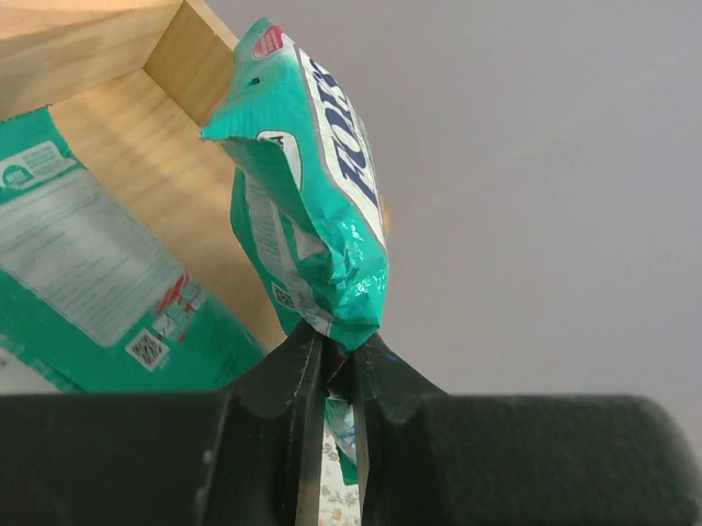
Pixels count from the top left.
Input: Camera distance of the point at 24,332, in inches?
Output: 4.9
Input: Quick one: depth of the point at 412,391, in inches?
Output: 3.1
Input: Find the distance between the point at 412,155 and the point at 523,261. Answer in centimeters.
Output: 19.8
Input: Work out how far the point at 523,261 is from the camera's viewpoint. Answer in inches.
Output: 21.0
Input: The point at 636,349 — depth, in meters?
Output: 0.592
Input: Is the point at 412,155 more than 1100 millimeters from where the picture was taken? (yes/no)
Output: no
